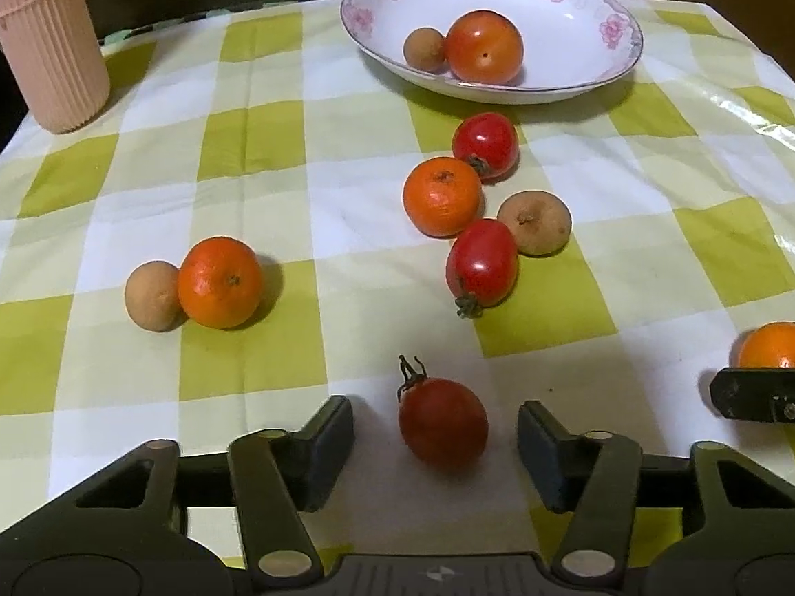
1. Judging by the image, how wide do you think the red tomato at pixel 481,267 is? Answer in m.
0.029
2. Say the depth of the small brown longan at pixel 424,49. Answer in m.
0.259
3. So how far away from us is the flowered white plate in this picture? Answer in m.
0.309
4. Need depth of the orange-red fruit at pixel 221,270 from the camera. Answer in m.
0.170
